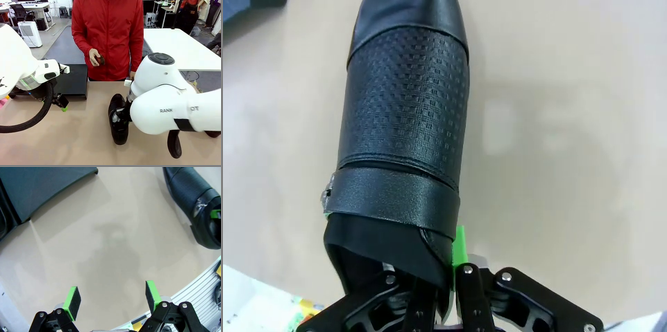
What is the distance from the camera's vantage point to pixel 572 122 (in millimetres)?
198

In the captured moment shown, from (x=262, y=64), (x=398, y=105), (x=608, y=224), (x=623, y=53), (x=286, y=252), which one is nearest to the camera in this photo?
(x=398, y=105)

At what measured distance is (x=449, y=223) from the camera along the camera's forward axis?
0.348 feet

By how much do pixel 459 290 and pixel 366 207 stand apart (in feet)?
0.160

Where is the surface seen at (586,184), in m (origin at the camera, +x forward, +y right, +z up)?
(0.207, 0.131, -0.013)

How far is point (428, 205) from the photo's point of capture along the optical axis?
0.099m

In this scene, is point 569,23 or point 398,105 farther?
point 569,23

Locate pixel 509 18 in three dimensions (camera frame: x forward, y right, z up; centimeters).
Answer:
(18.7, 5.6, 13.3)

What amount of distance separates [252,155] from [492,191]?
30.2 centimetres

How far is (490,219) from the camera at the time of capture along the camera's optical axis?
230 millimetres

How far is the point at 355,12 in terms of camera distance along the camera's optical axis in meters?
0.205

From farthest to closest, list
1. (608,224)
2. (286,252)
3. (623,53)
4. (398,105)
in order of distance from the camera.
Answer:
(286,252)
(608,224)
(623,53)
(398,105)

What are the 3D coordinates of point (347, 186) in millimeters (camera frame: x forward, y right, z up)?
(100, -41, -6)

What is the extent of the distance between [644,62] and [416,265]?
0.848 feet

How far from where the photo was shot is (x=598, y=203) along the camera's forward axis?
0.685 ft

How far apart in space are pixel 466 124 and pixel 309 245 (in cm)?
24.1

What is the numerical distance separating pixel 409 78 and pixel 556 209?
18.0cm

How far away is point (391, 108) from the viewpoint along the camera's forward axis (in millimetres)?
105

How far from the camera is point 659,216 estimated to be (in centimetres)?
19.9

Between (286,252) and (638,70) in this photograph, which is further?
(286,252)

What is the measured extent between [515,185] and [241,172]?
1.173ft

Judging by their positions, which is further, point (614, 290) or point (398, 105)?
point (614, 290)

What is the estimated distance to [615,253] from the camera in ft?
0.709
